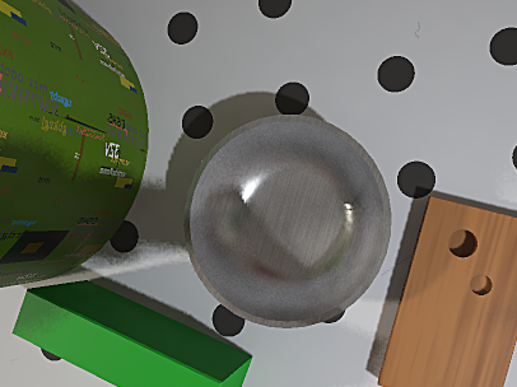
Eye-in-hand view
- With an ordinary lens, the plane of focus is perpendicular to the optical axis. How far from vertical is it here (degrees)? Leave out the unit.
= 72
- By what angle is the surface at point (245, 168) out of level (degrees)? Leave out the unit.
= 50
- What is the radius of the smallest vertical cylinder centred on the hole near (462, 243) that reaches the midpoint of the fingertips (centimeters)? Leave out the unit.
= 8.8
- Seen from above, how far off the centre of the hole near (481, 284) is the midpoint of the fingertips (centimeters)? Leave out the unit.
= 8.5
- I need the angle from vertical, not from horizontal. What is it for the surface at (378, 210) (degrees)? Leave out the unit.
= 25
